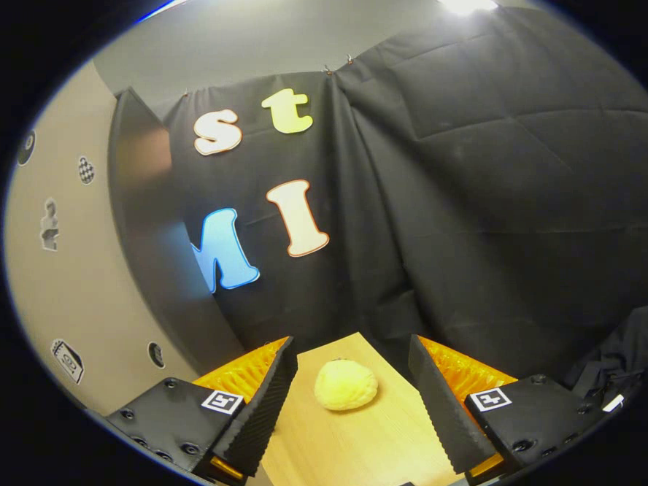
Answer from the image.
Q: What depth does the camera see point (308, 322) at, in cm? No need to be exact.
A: Depth: 89 cm.
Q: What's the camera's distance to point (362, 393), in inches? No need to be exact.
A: Close to 18 in.
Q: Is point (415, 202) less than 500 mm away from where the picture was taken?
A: no
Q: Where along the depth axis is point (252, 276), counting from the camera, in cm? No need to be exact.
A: 80 cm, roughly.
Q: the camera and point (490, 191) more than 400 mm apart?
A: yes
